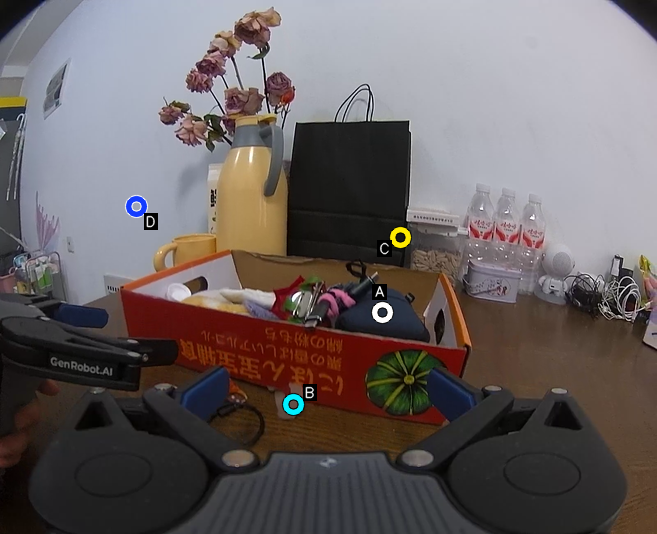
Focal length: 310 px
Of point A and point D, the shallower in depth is point A.
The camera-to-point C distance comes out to 58.2 centimetres.
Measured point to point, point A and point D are 108.8 centimetres apart.
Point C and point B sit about 44.9 centimetres from each other.
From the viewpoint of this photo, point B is 21.1 centimetres away.
